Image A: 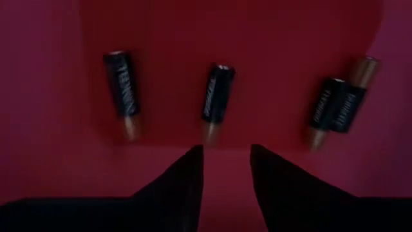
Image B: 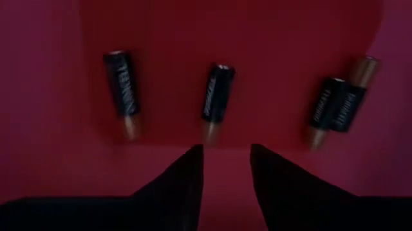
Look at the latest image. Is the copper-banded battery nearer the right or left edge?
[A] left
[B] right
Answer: A
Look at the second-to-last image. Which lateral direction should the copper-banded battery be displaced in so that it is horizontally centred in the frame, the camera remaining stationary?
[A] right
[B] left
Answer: A
